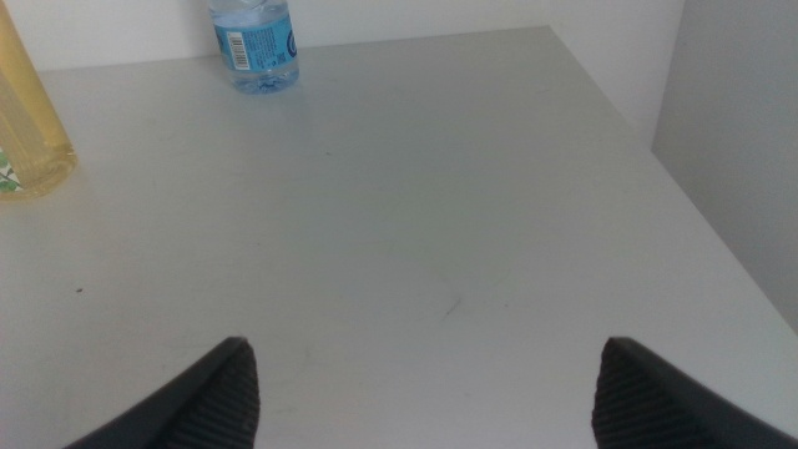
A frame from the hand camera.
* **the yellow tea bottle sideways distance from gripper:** left by 27.0 cm
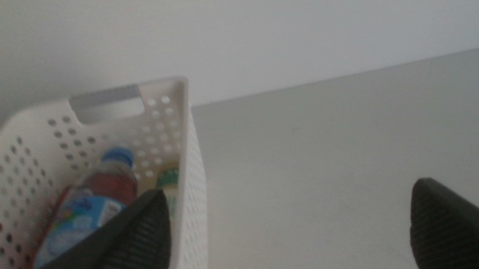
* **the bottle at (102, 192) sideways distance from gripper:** left by 16.9 cm
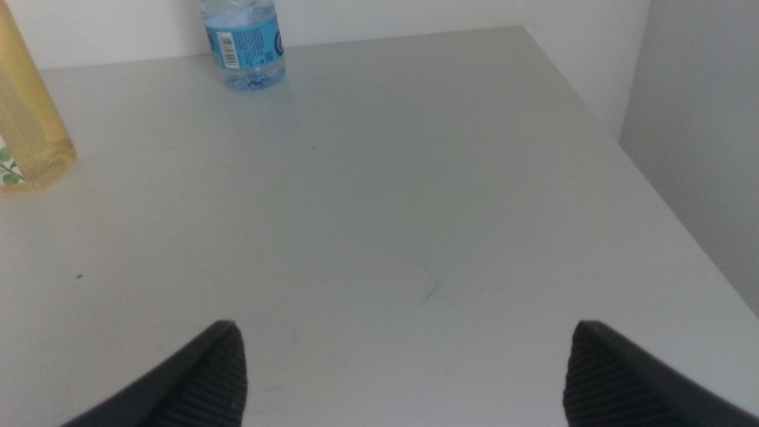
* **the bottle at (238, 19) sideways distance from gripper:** left by 13.5 cm
